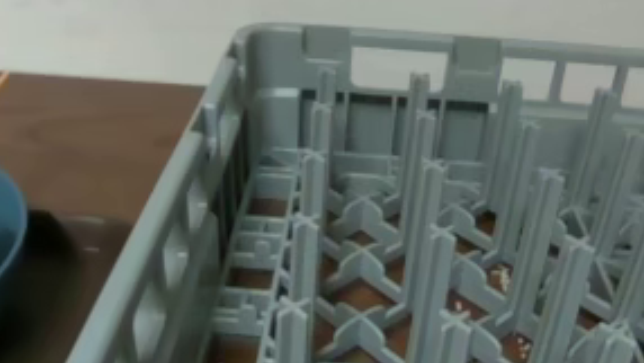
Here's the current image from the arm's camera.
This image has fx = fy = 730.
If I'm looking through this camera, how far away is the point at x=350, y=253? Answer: approx. 39 centimetres
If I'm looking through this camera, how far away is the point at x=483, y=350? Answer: approx. 33 centimetres
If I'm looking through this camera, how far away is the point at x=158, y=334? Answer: approx. 26 centimetres
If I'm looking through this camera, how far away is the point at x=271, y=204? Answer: approx. 45 centimetres
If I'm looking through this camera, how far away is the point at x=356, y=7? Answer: approx. 58 centimetres
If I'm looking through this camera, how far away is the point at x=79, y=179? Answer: approx. 48 centimetres
